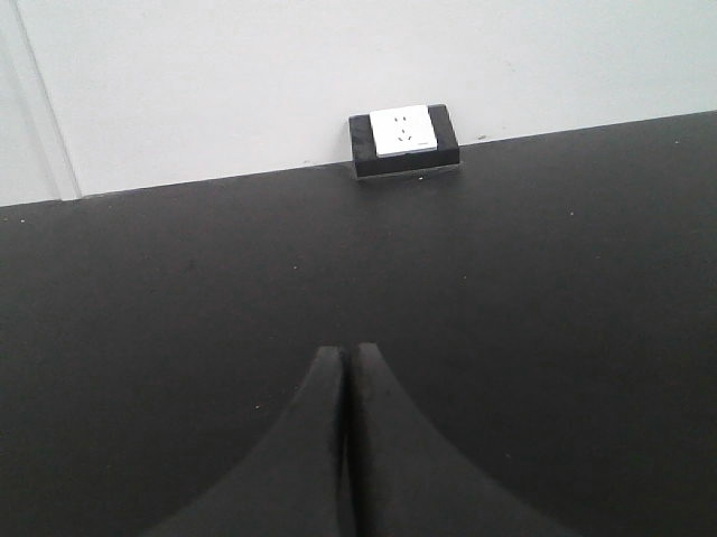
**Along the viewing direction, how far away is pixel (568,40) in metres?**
0.804 meters

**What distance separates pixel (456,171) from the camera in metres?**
0.748 meters

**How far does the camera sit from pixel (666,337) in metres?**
0.375 meters

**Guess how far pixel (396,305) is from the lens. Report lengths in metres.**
0.452 meters

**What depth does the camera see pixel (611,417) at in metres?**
0.314 meters

